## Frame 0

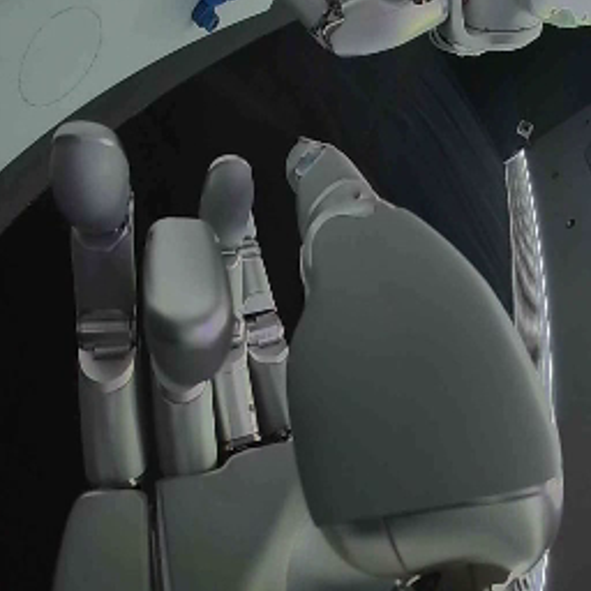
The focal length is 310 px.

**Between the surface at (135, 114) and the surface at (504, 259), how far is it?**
~102.4 in

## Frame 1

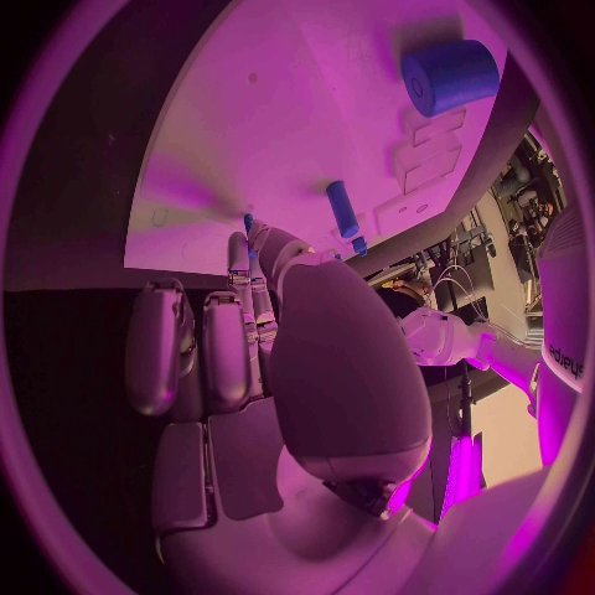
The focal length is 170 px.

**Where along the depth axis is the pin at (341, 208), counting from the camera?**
~4.8 in

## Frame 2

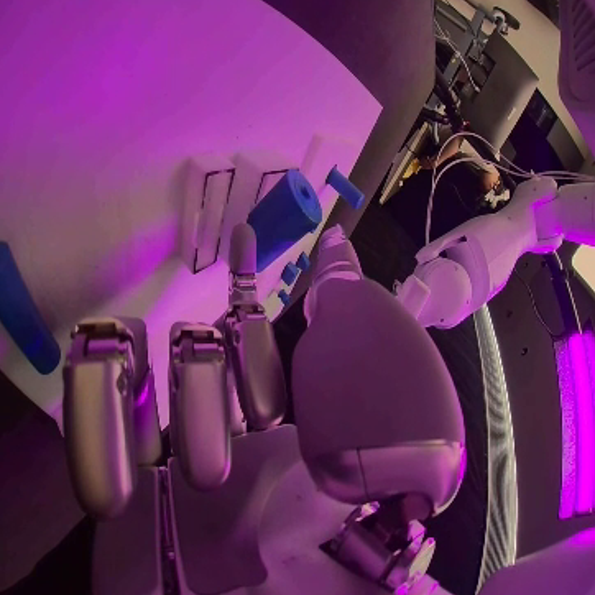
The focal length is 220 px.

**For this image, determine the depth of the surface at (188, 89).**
~2.6 in

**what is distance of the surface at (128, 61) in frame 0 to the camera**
~8.1 in

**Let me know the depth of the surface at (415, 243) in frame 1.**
~18.0 in

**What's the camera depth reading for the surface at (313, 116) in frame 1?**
~3.2 in

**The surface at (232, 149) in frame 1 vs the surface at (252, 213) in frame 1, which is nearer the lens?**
the surface at (232, 149) in frame 1

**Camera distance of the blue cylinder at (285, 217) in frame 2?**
~4.6 in

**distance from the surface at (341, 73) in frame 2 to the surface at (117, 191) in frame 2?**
~6.6 in

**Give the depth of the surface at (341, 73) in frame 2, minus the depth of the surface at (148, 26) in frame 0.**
-2.2 in

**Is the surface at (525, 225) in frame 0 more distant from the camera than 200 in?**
no

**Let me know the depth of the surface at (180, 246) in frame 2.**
~4.6 in

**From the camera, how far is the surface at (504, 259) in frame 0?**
~83.7 in

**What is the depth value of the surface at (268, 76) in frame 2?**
~3.7 in

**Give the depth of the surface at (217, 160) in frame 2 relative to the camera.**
~3.8 in

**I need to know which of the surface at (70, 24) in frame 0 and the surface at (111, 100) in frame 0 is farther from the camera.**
the surface at (111, 100) in frame 0

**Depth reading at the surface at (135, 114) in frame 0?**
~11.5 in

